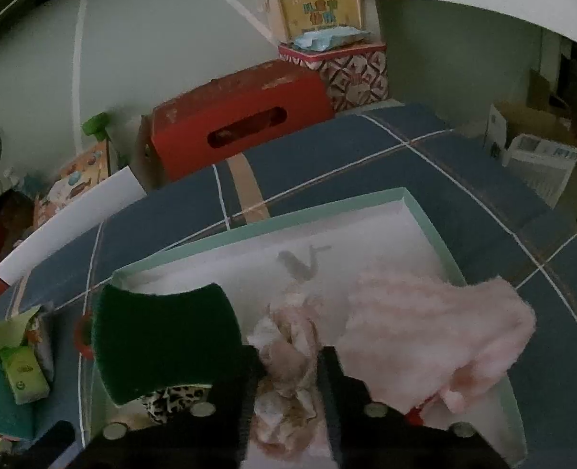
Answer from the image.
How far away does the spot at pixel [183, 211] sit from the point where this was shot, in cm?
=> 35.3 cm
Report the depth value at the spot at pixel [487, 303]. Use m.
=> 0.126 m
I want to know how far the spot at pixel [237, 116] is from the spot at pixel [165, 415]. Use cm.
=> 47.0 cm
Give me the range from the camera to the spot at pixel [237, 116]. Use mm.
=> 493 mm
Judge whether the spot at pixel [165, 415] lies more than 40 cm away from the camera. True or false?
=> false
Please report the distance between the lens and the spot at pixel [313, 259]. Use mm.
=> 250 mm
